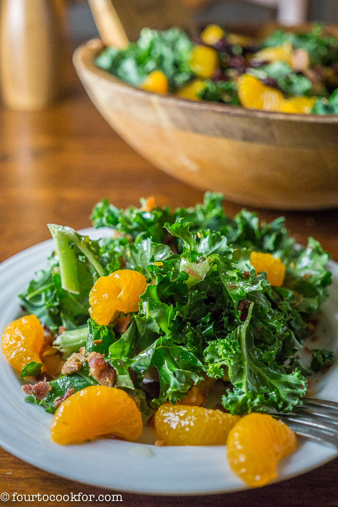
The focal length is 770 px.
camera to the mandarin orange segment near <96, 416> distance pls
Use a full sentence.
The distance from the camera to the mandarin orange segment near <96, 416> comes out to 12.6in.
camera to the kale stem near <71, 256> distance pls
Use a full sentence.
The distance from the camera to the kale stem near <71, 256> comes out to 15.2in.
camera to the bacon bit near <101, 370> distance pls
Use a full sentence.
The distance from the camera to the bacon bit near <101, 370> comes out to 13.8in.
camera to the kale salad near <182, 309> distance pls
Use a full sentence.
The distance from the camera to the kale salad near <182, 309> comes out to 13.9in.
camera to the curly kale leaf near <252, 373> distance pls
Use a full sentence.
The distance from the camera to the curly kale leaf near <252, 373> comes out to 13.4in.
